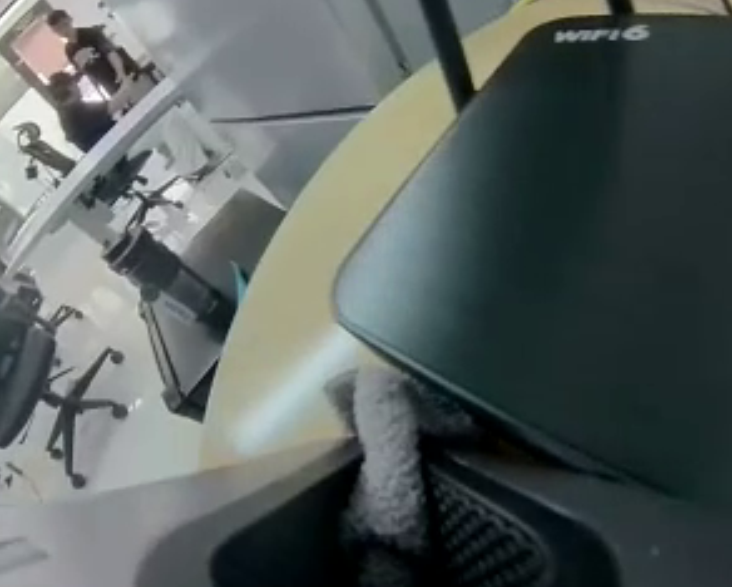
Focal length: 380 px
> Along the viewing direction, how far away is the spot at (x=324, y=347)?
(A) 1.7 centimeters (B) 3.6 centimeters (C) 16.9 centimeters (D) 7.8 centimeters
(C)
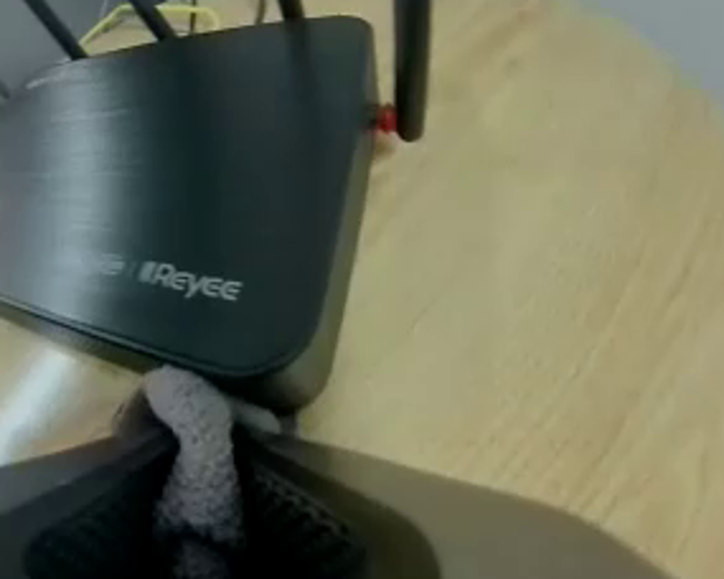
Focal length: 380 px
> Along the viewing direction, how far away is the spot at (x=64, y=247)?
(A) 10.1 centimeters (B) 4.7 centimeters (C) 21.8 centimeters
(A)
